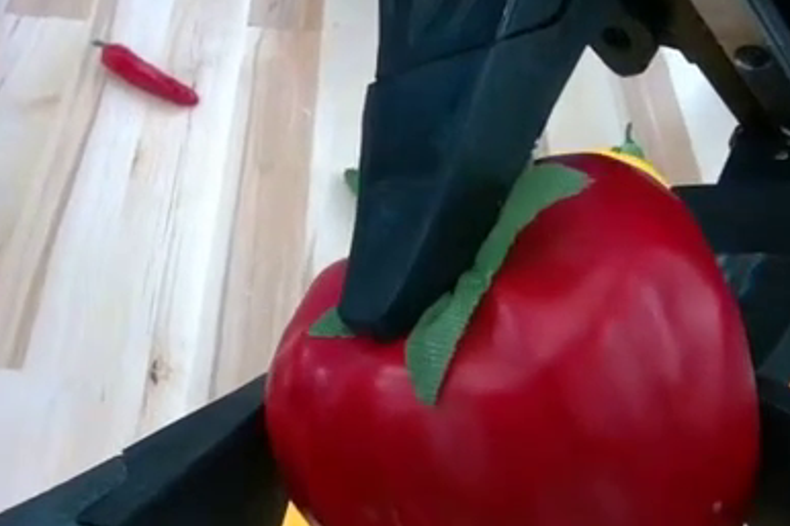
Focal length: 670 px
1. What's the camera's distance to the tomato at x=520, y=406? Round it.
Around 0.07 m
